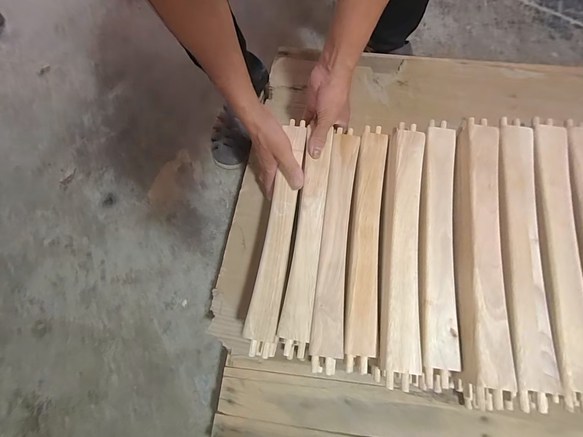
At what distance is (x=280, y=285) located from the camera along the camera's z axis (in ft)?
1.48

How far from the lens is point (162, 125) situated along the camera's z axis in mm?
810

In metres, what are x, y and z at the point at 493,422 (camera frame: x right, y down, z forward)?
(0.327, 0.332, 0.477)

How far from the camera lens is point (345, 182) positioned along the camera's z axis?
0.51 m

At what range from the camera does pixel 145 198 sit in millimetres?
746

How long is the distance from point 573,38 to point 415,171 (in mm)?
884

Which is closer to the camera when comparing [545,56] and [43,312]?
[43,312]

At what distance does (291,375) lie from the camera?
19.74 inches

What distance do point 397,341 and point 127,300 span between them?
575mm

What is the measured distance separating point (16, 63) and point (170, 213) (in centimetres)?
73.1

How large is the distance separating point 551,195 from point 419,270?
21.6 centimetres

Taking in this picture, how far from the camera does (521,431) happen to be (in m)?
0.48

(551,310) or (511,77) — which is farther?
(511,77)

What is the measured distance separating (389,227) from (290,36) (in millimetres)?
744

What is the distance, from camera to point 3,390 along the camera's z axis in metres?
0.59

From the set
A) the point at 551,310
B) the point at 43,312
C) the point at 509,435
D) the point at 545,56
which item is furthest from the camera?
the point at 545,56

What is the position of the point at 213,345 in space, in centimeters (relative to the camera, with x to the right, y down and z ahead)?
(-16.5, 27.1, 62.2)

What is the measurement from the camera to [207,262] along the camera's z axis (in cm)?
68.8

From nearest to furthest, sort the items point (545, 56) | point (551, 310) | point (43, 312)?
point (551, 310), point (43, 312), point (545, 56)

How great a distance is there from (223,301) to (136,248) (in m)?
0.30

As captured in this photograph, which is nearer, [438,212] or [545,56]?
[438,212]

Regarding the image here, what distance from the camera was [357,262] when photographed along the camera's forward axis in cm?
45.6

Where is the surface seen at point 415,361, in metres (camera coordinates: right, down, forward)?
(0.160, 0.185, 0.381)
